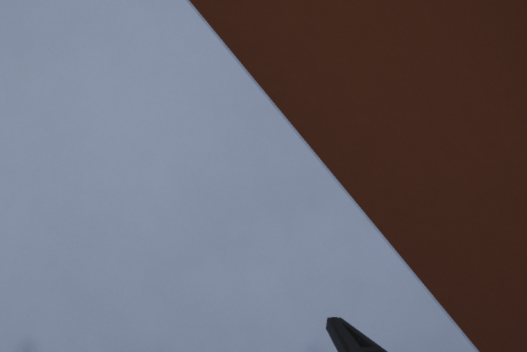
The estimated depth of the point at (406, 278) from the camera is 0.186 m.
